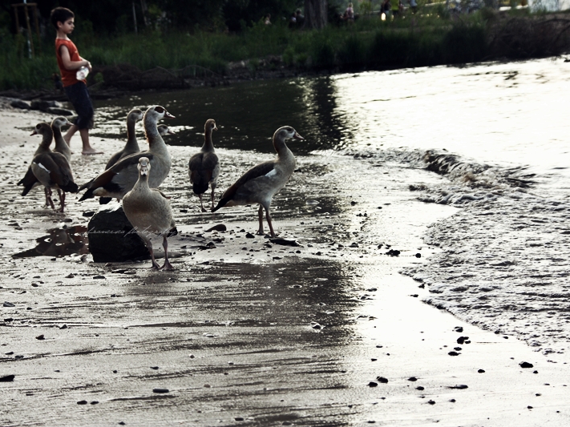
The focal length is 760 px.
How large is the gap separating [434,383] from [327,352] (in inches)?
29.0

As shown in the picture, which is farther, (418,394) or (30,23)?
(30,23)

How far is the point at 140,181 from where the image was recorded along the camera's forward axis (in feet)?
22.9

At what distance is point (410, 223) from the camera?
831cm

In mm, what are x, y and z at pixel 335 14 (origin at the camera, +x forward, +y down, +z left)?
(53228, -13930, -3524)

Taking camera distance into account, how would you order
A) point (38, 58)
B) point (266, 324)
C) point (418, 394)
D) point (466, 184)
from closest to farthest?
point (418, 394), point (266, 324), point (466, 184), point (38, 58)

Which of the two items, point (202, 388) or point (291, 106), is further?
point (291, 106)

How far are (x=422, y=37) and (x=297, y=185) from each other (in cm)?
2662

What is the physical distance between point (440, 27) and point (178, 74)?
1324cm

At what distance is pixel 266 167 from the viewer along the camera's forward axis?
8.42 metres

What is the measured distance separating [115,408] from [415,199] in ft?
20.6

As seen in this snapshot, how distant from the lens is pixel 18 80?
99.9 ft

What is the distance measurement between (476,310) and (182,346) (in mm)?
2113

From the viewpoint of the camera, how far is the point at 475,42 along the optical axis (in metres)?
34.6

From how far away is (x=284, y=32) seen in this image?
4222cm

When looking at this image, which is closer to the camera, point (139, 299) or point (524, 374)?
point (524, 374)

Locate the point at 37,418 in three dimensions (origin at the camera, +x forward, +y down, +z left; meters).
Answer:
(3.83, 1.03, 1.25)

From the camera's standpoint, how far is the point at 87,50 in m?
37.2

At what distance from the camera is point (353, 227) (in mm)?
8189

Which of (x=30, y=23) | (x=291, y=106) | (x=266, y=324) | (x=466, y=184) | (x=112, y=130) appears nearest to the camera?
(x=266, y=324)

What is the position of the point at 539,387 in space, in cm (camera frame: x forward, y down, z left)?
(412, 94, -138)

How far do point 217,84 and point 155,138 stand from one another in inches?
983

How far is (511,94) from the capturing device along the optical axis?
72.2 feet
